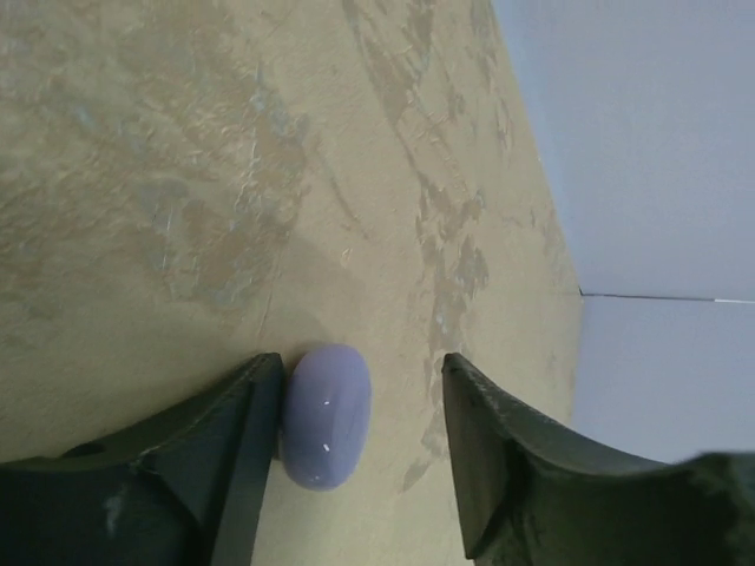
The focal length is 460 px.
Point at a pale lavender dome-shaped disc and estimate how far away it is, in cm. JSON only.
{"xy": [328, 395], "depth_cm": 14.5}
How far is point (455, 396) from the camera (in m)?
0.120
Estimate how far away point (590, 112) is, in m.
0.449
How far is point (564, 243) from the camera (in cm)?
63.6
